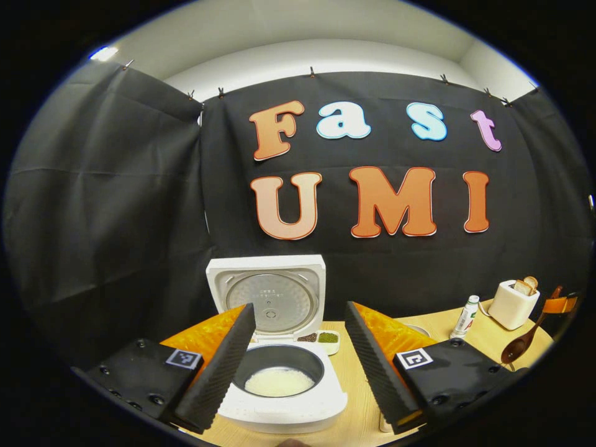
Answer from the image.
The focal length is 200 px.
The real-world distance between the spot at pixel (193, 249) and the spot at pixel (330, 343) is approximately 74.1 cm.
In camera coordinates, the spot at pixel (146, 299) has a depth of 52.3 cm.
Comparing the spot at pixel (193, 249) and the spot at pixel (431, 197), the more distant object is the spot at pixel (193, 249).
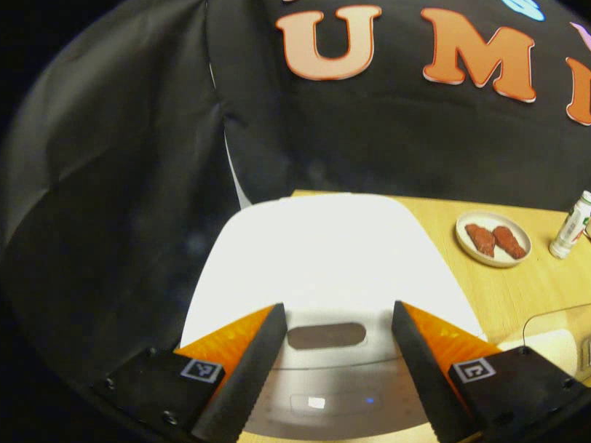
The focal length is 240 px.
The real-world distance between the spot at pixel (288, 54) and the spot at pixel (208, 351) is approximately 79.9 cm.
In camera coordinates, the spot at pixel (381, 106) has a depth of 55.5 cm.
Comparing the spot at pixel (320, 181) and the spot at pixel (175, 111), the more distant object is the spot at pixel (320, 181).
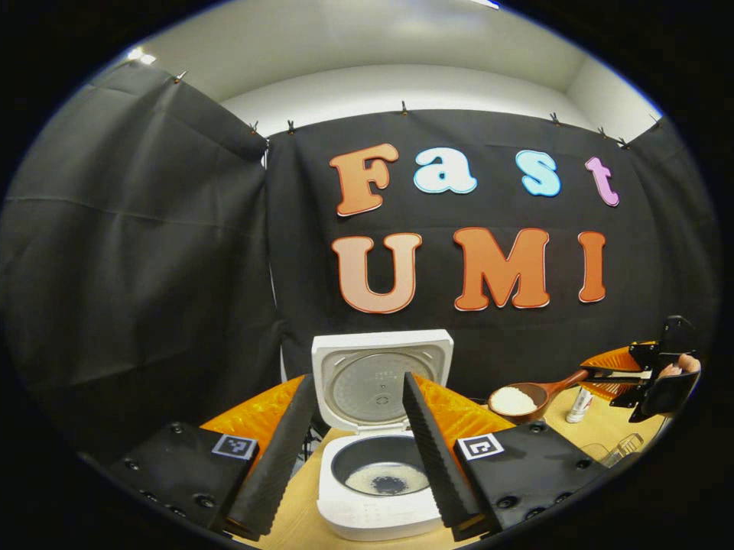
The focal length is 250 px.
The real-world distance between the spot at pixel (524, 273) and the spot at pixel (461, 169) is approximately 50.2 cm.
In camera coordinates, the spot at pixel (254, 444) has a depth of 6.0 cm.
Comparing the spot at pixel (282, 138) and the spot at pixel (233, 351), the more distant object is the spot at pixel (282, 138).
